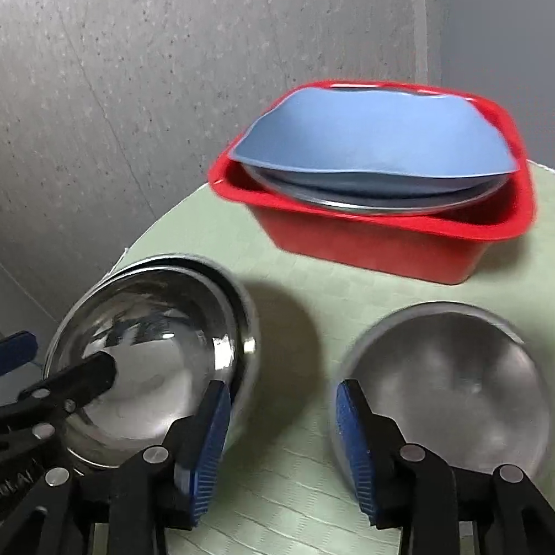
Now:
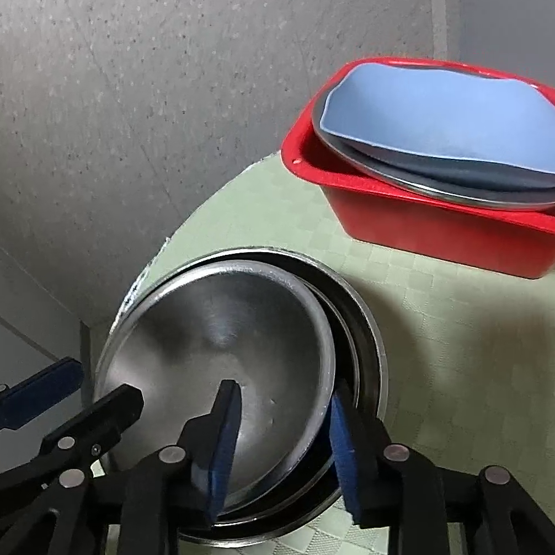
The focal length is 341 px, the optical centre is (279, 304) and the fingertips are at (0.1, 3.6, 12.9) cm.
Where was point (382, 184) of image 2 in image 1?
[288, 200]
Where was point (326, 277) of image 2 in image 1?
[228, 282]
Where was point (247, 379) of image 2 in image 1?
[185, 369]
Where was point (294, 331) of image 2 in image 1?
[211, 329]
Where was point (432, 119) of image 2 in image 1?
[359, 138]
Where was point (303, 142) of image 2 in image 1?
[228, 165]
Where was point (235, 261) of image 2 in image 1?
[162, 266]
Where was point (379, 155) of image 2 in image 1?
[282, 175]
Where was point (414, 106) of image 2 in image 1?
[344, 127]
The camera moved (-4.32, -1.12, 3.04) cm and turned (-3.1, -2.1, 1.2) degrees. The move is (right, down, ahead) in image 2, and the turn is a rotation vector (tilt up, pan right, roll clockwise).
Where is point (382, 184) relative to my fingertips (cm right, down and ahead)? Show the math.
Match in image 1: (288, 200)
Lens distortion: too large to triangulate
Depth by eye ≈ 16.2 cm
Right of the camera ≈ 5.3 cm
Down from the camera ≈ -6.2 cm
From the fingertips = (right, down, depth) - fingertips = (5.3, -6.2, 16.2) - (0.1, 3.6, 12.9) = (5.2, -9.8, 3.3) cm
Is that point where the fingertips would close? no
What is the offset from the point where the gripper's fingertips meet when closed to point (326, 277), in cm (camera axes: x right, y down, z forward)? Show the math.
Match in image 1: (228, 282)
Lens distortion: small
Corrected for the turn = (228, 282) rotated by (3.1, 2.1, -1.2) degrees = (240, 264)
Parallax in x = 240 - 326 = -86 px
Pixels from centre = 240 - 279 = -39 px
Depth = (focal length × move right - pixels from centre × move ahead) / parallax = (341 × (-4.32) - (-39) × 3.04) / (-86) = (-1473.12 - (-118.56)) / (-86) = -1354.56 / (-86) = 15.8 cm
Right of the camera = (x - centre x) × depth / focal length = (326 - 279) × 15.8 / 341 = 2.2 cm
Down from the camera = (y - centre y) × depth / focal length = (277 - 304) × 15.8 / 341 = -1.3 cm
From the fingertips = (right, down, depth) - fingertips = (2.2, -1.3, 15.8) - (0.1, 3.6, 12.9) = (2.1, -4.9, 2.9) cm
Is that point where the fingertips would close? no
